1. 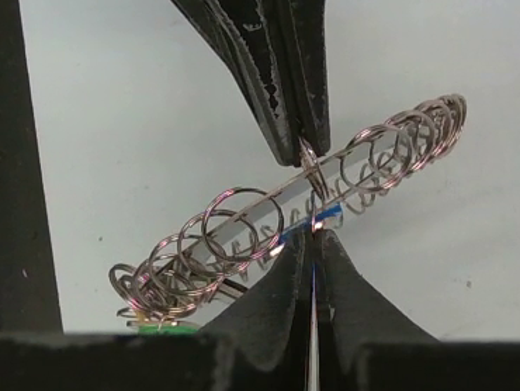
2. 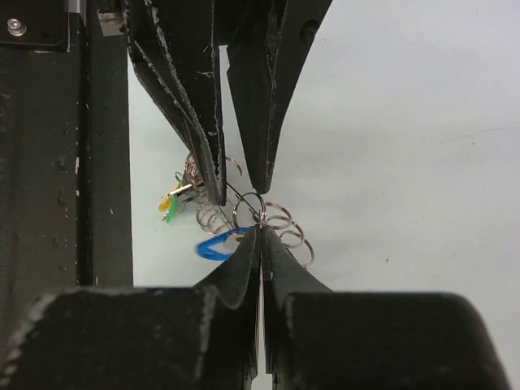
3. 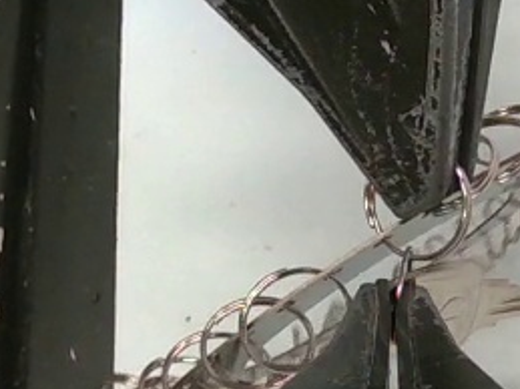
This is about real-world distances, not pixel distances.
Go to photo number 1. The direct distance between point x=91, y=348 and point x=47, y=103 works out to 34.6 centimetres.
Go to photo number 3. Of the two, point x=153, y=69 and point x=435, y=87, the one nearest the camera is point x=435, y=87.
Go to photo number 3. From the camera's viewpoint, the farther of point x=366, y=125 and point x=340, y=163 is point x=340, y=163.
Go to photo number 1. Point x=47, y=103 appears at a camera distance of 35.3 centimetres.
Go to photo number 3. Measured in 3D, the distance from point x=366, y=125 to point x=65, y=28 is 25.4 centimetres.
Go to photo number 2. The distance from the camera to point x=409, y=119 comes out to 37.9 centimetres.
